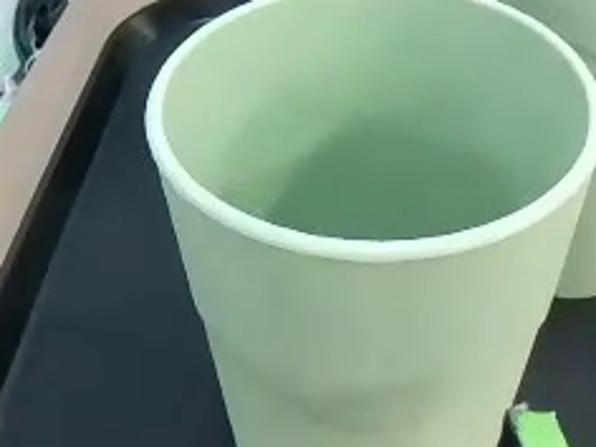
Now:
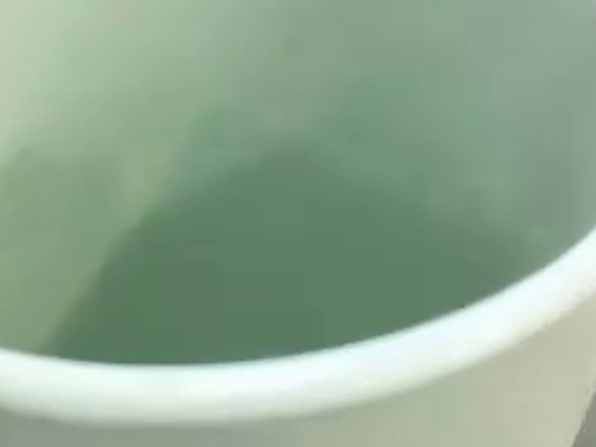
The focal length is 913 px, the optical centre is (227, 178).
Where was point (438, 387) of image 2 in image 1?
on the gripper
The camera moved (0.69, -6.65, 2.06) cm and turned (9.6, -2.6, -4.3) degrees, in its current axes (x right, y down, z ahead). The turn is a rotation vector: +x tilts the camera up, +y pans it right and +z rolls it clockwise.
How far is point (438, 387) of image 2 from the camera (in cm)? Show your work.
In image 1: it moves with the camera, so can't triangulate
Depth by eye ≈ 5.4 cm
